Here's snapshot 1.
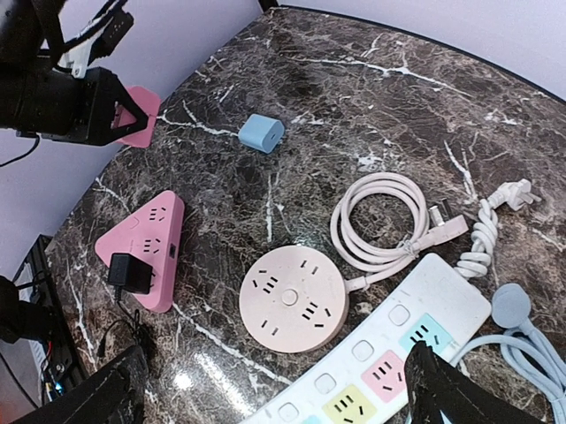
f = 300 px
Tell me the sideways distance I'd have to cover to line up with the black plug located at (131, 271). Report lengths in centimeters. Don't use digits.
Left fifteen centimetres.

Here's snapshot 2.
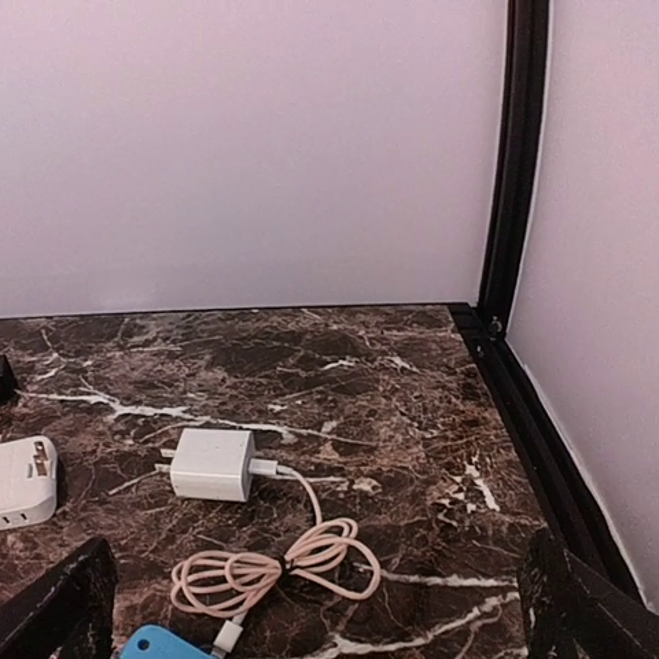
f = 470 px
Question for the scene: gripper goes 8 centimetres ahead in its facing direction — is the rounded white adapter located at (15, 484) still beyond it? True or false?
True.

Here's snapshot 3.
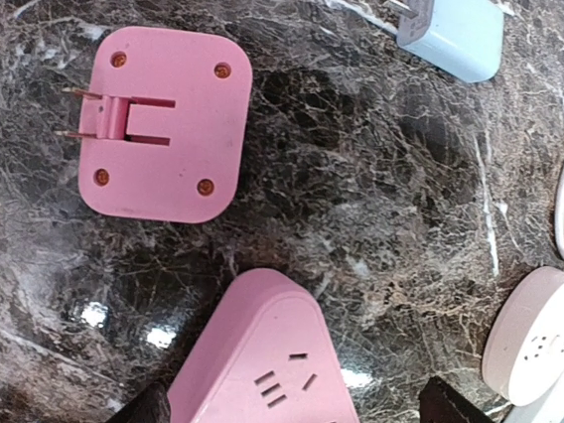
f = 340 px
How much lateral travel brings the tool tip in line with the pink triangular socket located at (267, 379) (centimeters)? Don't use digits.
Left one centimetre.

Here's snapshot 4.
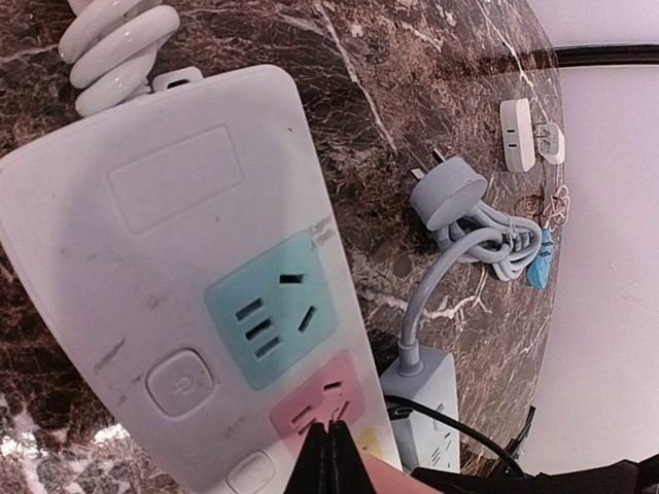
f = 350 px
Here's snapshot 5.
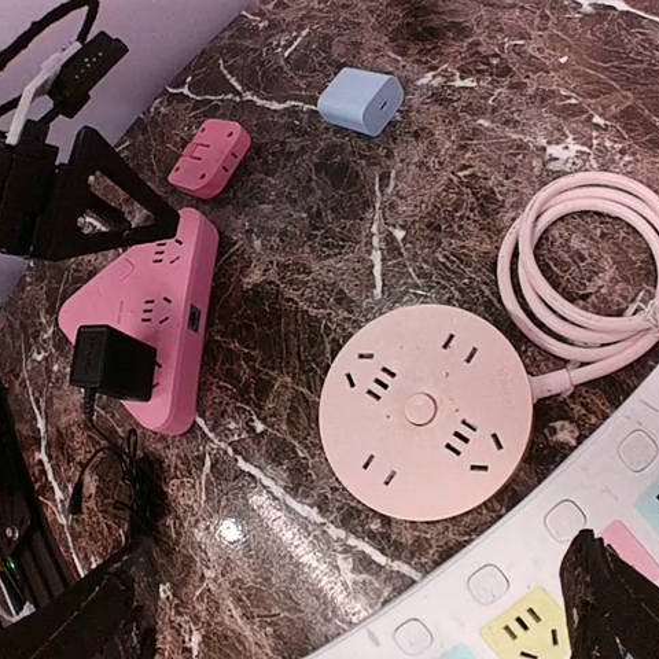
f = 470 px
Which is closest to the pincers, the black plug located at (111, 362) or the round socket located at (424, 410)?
The round socket.

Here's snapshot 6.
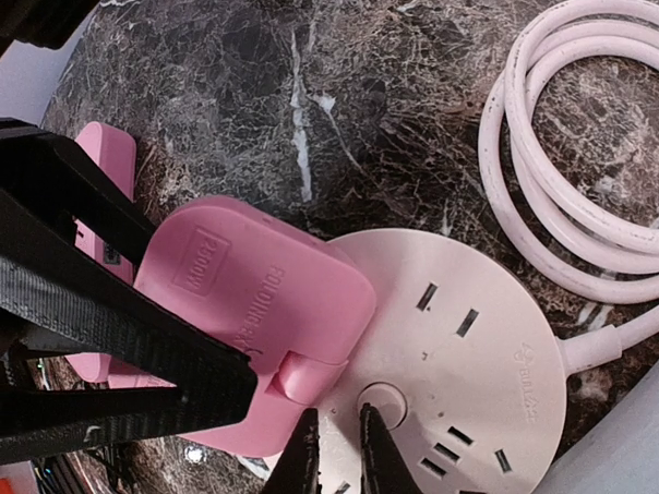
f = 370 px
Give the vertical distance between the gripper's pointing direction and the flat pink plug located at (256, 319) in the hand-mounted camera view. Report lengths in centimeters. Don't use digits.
Up three centimetres.

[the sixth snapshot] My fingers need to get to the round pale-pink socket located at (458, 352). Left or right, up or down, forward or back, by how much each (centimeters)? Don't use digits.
Right three centimetres, then up two centimetres, then forward zero centimetres.

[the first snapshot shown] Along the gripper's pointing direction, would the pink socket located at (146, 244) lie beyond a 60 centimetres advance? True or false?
False.

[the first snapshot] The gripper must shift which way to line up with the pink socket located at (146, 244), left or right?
Left.

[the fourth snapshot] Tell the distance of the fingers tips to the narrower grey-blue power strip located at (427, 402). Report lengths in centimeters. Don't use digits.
Nine centimetres.

